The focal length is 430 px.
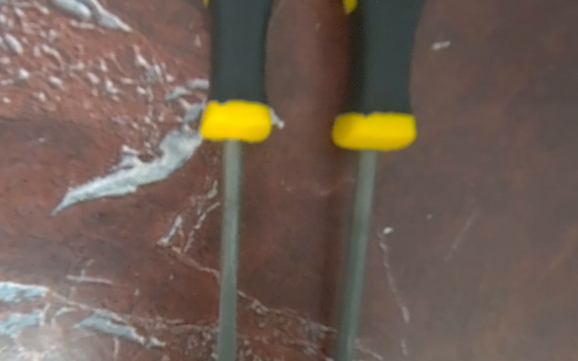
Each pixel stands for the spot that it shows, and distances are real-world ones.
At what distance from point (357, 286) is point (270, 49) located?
0.164 feet

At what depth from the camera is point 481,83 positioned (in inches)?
4.03

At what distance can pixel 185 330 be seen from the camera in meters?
0.091

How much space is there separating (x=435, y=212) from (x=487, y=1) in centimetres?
4.1

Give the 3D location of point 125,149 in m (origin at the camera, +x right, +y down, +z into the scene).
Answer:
(-0.034, -0.006, 0.087)

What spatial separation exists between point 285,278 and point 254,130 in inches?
1.30

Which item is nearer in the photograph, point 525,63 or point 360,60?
point 360,60

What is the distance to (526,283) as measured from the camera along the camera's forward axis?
10.7 cm

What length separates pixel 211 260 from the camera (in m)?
0.092

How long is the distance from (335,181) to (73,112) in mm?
56

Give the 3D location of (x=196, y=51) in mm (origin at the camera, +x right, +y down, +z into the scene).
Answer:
(-19, -24, 90)

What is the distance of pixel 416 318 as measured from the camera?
0.102m

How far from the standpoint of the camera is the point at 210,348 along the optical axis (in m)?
0.092

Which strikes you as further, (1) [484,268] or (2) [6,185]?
(1) [484,268]

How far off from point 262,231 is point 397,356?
0.137ft

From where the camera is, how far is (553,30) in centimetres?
10.5

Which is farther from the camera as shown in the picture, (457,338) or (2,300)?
(457,338)

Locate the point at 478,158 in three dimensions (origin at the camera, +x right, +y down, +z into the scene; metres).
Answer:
(0.040, -0.004, 0.103)

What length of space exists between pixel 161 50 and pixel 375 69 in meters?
0.042

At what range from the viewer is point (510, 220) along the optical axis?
0.105 meters

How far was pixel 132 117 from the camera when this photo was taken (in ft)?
0.287
